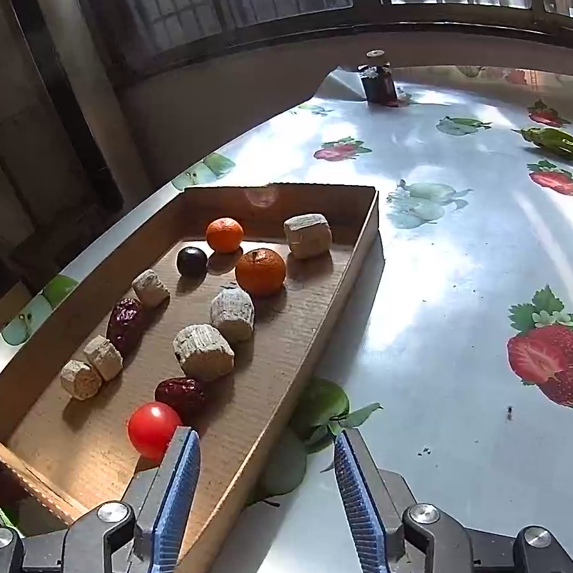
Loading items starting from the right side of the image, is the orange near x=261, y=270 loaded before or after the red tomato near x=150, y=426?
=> before
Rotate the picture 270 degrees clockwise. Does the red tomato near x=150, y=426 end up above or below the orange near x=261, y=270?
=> below
